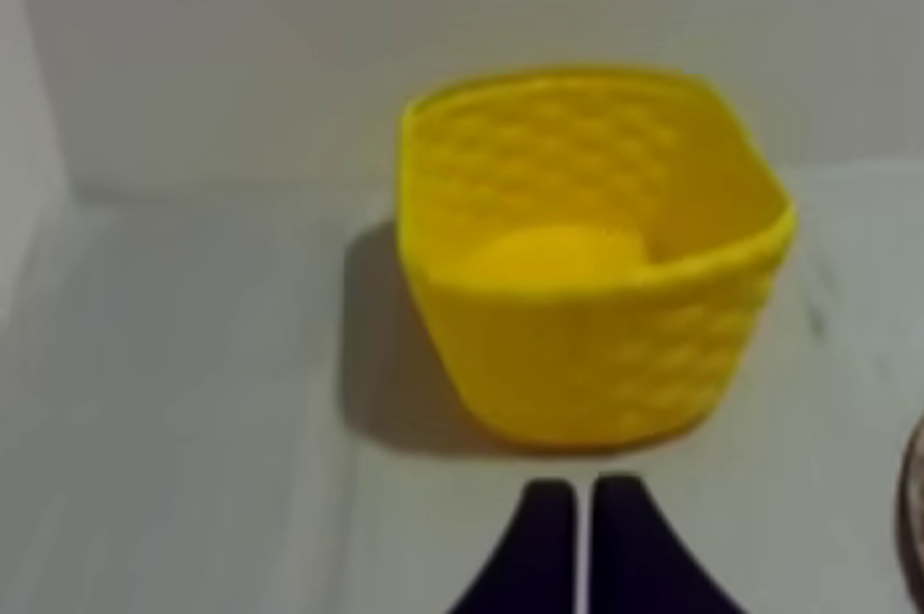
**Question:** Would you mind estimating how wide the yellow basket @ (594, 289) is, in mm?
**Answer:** 179 mm

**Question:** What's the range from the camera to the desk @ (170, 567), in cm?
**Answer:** 45.9 cm

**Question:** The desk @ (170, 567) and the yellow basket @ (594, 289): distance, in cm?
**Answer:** 24.3 cm

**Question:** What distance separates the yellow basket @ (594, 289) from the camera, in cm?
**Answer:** 44.6 cm

